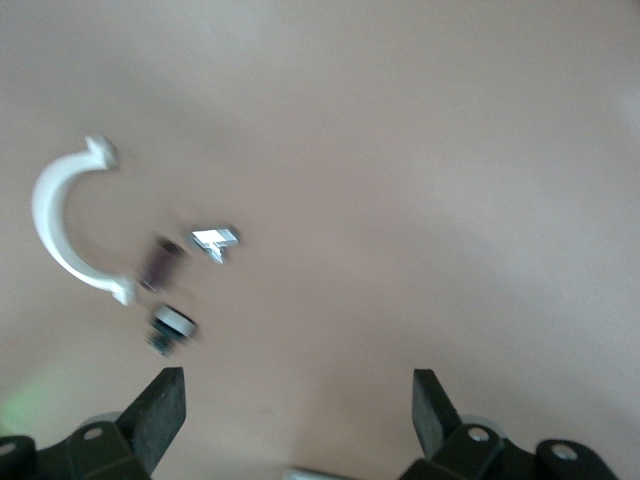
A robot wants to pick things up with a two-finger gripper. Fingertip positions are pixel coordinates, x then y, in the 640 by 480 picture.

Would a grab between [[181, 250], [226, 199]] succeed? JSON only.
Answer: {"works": false, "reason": "slips"}

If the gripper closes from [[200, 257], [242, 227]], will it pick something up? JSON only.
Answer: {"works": true}

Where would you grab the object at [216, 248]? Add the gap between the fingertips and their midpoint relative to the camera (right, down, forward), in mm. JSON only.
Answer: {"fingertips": [[196, 260], [241, 217]], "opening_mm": 84, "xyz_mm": [-130, -6, 481]}

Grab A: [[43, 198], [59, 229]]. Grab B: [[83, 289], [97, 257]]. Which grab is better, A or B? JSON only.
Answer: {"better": "B", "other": "too_narrow"}

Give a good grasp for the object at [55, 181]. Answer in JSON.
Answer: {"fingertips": [[30, 227], [75, 216]]}

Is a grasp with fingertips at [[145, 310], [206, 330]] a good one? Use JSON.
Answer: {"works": true}

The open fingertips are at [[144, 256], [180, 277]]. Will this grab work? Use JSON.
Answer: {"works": true}

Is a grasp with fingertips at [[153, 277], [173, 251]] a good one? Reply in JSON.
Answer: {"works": false, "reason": "too_narrow"}

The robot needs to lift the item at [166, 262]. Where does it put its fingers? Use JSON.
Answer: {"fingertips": [[147, 254], [179, 274]]}

